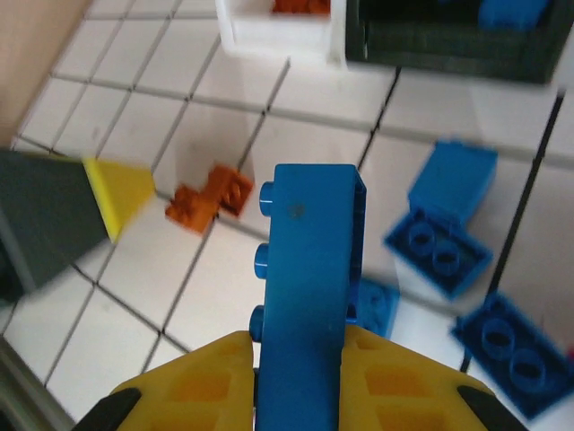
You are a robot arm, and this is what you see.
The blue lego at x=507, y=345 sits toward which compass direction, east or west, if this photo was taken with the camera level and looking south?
west

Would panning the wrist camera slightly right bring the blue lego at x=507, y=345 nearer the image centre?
yes

